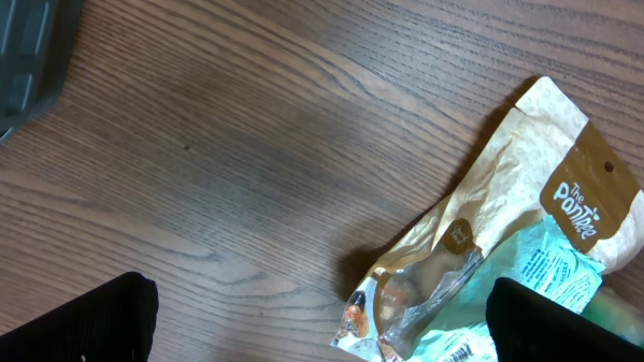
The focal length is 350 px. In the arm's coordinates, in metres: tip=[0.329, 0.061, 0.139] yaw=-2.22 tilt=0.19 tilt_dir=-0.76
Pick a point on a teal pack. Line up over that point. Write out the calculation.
Teal pack: pixel (535, 259)
Where the gripper would land: (312, 163)
Offset right in the picture ≈ 0.128 m
Offset up in the picture ≈ -0.042 m
Picture right, in the arm's axes = (cos(yaw), sin(yaw)) = (cos(-2.22), sin(-2.22)) = (-0.605, -0.797)
Picture up, in the arm's axes = (-sin(yaw), cos(yaw)) = (0.797, -0.605)
Move = offset right · picture right + offset up · picture up = 0.128 · (-0.605, -0.797) + (-0.042) · (0.797, -0.605) = (-0.111, -0.077) m
New position = tip + move = (0.329, 0.061) + (-0.111, -0.077) = (0.218, -0.016) m
Distance to move = √((-0.111)² + (-0.077)²) = 0.135 m
Already lined up (within 0.02 m)? 0.135 ≥ 0.02, so no
